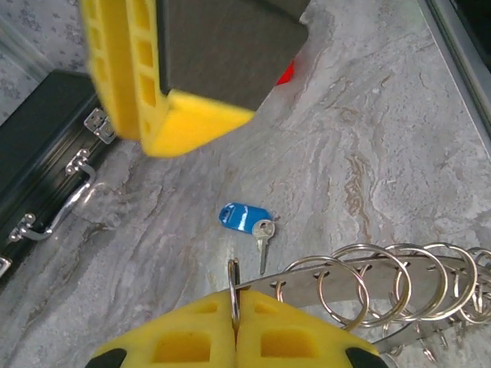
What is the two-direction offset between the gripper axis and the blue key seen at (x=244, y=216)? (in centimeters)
right: 0.9 centimeters, then down: 7.3 centimeters
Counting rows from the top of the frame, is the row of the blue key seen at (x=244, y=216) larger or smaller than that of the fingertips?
smaller
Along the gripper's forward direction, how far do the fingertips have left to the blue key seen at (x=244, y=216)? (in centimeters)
17.1 centimeters
